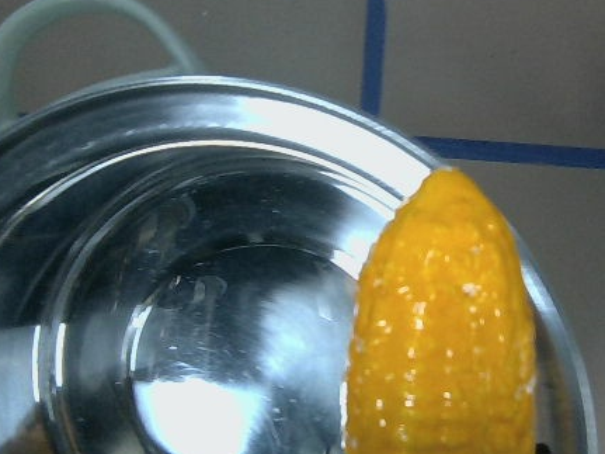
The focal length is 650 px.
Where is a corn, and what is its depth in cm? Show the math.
Location: (438, 430)
Edges: (347, 378), (534, 378)
Size in the image = 534 - 347 = 187 px
True size ≈ 3.9 cm
Distance from the camera = focal length · true size / size in the image = 650 · 3.9 / 187 = 13.6 cm
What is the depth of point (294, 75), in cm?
33.0
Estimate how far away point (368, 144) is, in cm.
20.5
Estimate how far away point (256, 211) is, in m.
0.270
